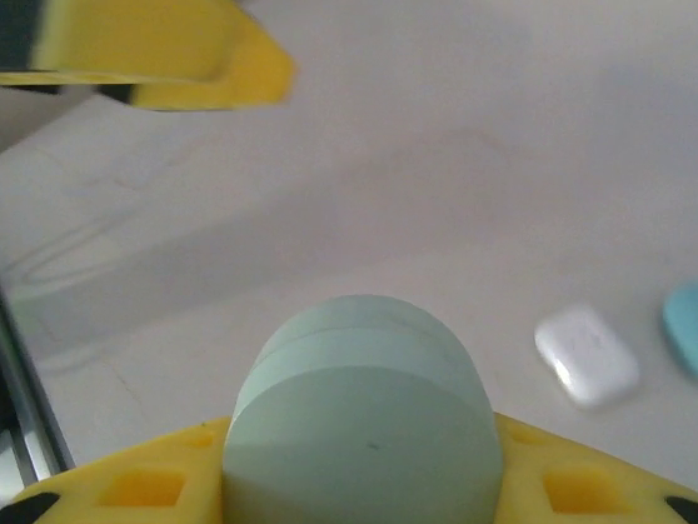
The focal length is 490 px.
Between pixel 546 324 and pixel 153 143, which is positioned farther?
pixel 153 143

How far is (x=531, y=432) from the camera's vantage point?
81 millimetres

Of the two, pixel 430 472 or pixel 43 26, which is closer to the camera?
pixel 430 472

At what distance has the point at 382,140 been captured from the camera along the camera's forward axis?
45.8 cm

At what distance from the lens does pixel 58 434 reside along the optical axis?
356 millimetres

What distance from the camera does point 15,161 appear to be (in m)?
0.560

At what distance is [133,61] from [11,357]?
15.55 inches

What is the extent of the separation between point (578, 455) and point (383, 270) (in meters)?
0.306

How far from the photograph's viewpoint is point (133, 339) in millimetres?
388

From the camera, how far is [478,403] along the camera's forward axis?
0.067m

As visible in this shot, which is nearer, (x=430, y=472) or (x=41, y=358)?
(x=430, y=472)

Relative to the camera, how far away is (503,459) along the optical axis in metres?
0.073

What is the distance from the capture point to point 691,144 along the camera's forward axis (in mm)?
386

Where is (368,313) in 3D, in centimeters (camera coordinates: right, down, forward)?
(0.3, 0.8, 7.7)

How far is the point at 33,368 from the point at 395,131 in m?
0.370

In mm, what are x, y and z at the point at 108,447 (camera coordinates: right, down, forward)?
(-168, 130, 341)

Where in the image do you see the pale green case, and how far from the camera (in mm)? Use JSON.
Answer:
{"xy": [364, 429], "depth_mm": 63}

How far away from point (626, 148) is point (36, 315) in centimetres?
51.5
